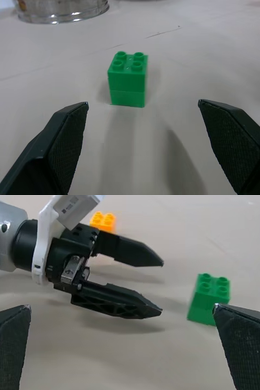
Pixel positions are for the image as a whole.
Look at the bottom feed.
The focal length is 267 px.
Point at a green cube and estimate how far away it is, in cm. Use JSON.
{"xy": [208, 300], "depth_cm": 23.6}
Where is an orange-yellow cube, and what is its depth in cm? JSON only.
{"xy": [102, 222], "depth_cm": 35.8}
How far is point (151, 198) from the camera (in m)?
0.495
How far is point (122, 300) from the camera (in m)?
0.229
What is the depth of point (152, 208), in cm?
46.0
